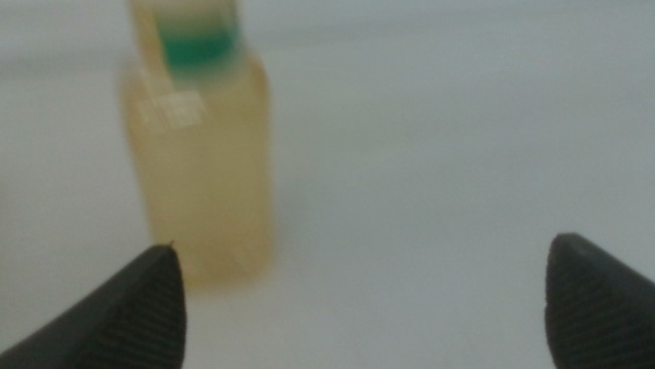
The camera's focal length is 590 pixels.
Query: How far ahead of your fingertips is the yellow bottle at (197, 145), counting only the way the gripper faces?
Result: About 0.127 metres.
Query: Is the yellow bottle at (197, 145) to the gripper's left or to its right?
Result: Looks like left.
